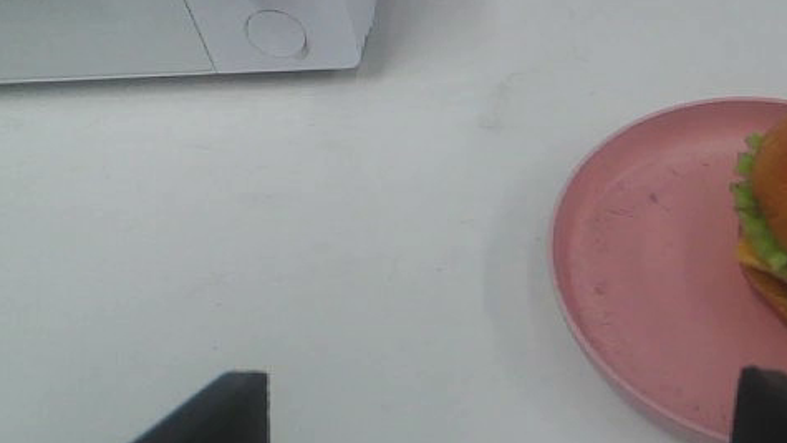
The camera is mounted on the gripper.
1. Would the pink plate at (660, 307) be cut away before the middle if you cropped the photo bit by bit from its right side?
yes
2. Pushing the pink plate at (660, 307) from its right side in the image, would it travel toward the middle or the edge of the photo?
the middle
